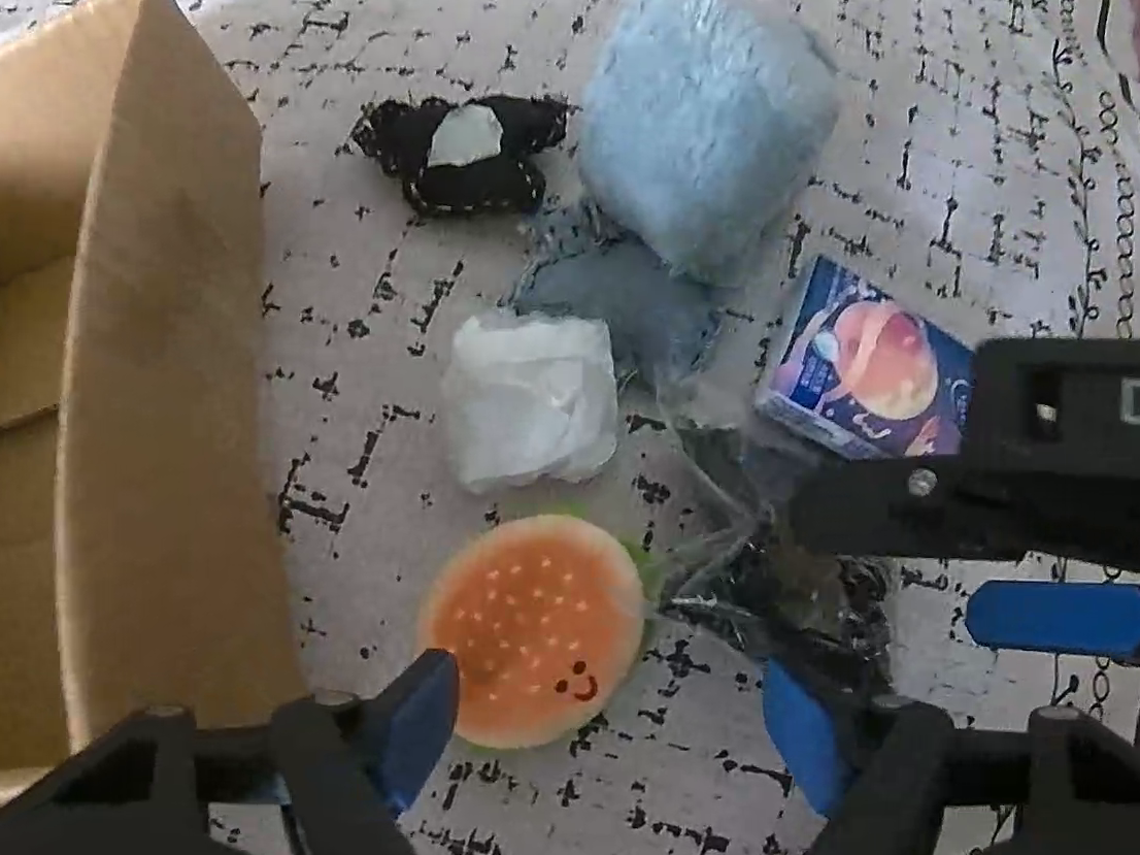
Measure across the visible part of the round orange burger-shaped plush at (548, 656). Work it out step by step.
Actual size: about 4.8 cm
Endpoints: (496, 527), (578, 730)
Size in the image = sqrt((578 - 496)^2 + (730 - 527)^2) = 219 px
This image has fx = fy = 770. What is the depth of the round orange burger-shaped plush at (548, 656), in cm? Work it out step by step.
Distance from the camera = focal length * actual size / size in the image = 770 * 4.8 / 219 = 16.9 cm
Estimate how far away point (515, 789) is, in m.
0.178
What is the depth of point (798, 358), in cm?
20.0
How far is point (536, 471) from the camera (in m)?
0.181
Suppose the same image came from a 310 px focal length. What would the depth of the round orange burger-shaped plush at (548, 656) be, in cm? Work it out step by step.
Distance from the camera = focal length * actual size / size in the image = 310 * 4.8 / 219 = 6.8 cm
